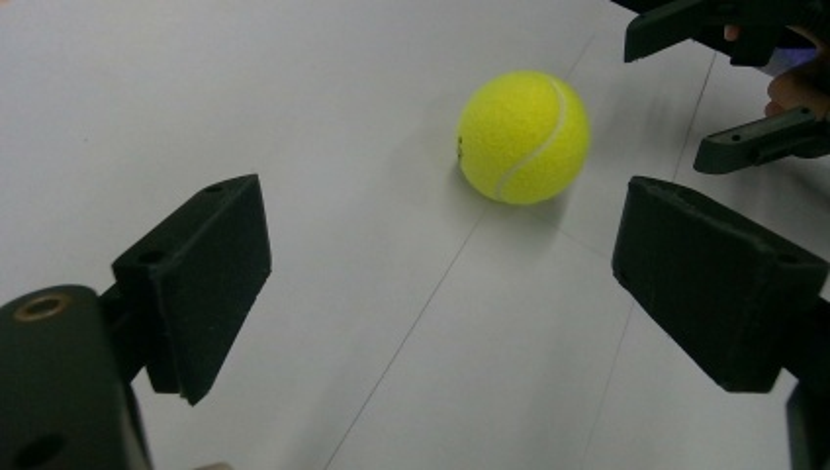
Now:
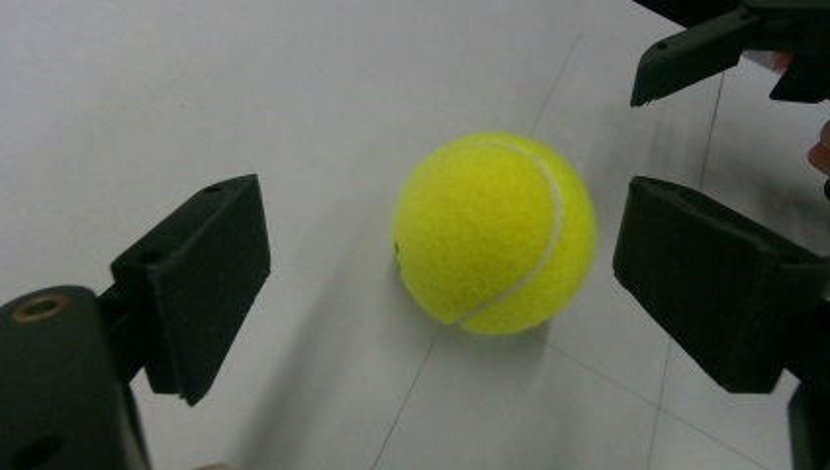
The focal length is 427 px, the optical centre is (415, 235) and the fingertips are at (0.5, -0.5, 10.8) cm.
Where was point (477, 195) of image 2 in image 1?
[513, 96]
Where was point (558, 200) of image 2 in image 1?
[563, 102]
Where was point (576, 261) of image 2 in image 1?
[575, 141]
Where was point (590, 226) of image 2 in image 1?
[583, 120]
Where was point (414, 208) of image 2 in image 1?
[473, 109]
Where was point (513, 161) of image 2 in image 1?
[536, 80]
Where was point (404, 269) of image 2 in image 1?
[464, 153]
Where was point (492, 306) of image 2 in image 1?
[520, 166]
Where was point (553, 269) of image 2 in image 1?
[559, 142]
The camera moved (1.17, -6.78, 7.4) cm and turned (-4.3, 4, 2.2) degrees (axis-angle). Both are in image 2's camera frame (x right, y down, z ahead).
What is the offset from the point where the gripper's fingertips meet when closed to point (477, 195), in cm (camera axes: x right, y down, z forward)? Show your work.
Match in image 1: (513, 96)
Lens distortion: small
Corrected for the turn = (513, 96) rotated by (4.3, -4, -2.2) degrees = (478, 59)
Shift in y = 59 − 195 = -136 px
Pixels from centre = 59 − 235 = -176 px
Depth = (focal length × move down − pixels from centre × move ahead) / shift = (427 × (-6.78) − (-176) × 7.4) / (-136) = (-2895.06 − (-1302.4)) / (-136) = -1592.66 / (-136) = 11.7 cm
Right of the camera = (x − centre x) × depth / focal length = (477 − 415) × 11.7 / 427 = 1.7 cm
Down from the camera = (y − centre y) × depth / focal length = (195 − 235) × 11.7 / 427 = -1.1 cm
From the fingertips = (right, down, depth) − fingertips = (1.7, -1.1, 11.7) − (0.5, -0.5, 10.8) = (1.2, -0.6, 0.9) cm
Between the fingers? maybe
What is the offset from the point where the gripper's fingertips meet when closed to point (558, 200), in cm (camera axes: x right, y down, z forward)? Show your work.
Match in image 1: (563, 102)
Lens distortion: small
Corrected for the turn = (563, 102) rotated by (4.3, -4, -2.2) degrees = (528, 64)
Shift in y = 64 − 200 = -136 px
Pixels from centre = 64 − 235 = -171 px
Depth = (focal length × move down − pixels from centre × move ahead) / shift = (427 × (-6.78) − (-171) × 7.4) / (-136) = (-2895.06 − (-1265.4)) / (-136) = -1629.66 / (-136) = 12.0 cm
Right of the camera = (x − centre x) × depth / focal length = (558 − 415) × 12.0 / 427 = 4.0 cm
Down from the camera = (y − centre y) × depth / focal length = (200 − 235) × 12.0 / 427 = -1.0 cm
From the fingertips = (right, down, depth) − fingertips = (4.0, -1.0, 12.0) − (0.5, -0.5, 10.8) = (3.5, -0.5, 1.2) cm
Between the fingers? maybe
